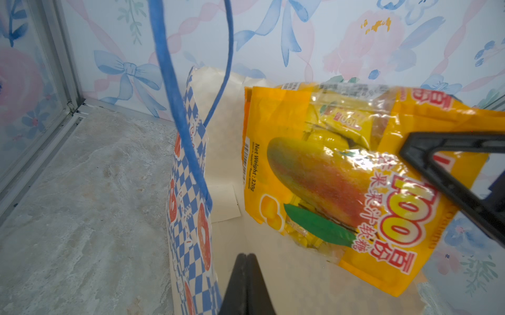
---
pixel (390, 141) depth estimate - 11 centimeters
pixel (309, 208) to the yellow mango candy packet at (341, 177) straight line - 3 centimeters
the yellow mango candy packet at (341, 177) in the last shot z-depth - 12 centimeters
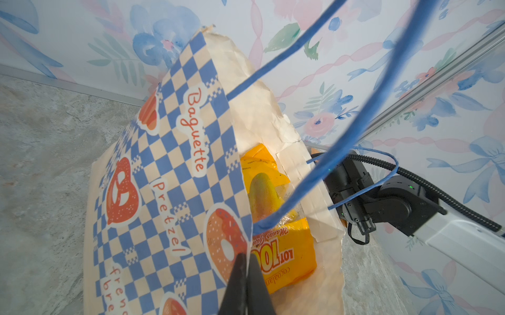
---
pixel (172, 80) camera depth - 13 centimeters
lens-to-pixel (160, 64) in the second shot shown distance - 40 centimeters
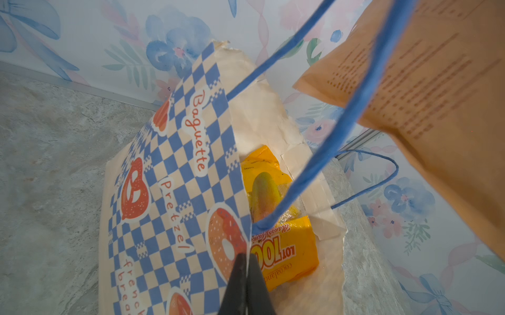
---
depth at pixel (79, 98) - 37 centimeters
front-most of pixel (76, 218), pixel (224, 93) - Pixel (224, 93)
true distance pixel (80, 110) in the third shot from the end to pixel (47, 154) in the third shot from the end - 13 centimeters
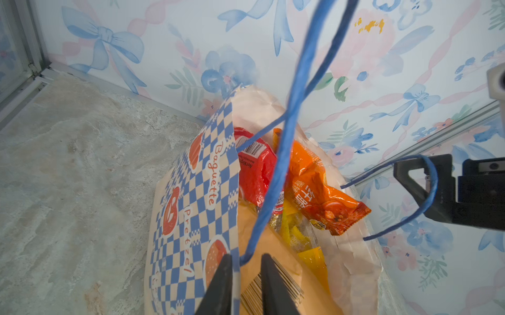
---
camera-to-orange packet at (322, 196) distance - 22 centimeters
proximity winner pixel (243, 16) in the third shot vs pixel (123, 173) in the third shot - Pixel (123, 173) in the third shot
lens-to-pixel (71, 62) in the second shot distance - 36 centimeters
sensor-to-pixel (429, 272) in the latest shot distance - 64 centimeters
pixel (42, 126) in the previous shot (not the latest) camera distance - 31 centimeters
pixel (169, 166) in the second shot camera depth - 13 centimeters
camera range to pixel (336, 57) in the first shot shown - 45 centimeters
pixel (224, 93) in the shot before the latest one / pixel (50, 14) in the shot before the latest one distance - 43 centimeters
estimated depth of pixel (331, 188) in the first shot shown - 13 centimeters
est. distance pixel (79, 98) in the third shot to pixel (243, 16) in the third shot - 37 centimeters
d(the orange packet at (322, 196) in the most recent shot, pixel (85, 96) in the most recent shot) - 51 centimeters
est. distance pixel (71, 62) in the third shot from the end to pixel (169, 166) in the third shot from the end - 42 centimeters
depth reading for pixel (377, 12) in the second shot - 42 centimeters
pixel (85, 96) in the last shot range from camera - 39 centimeters
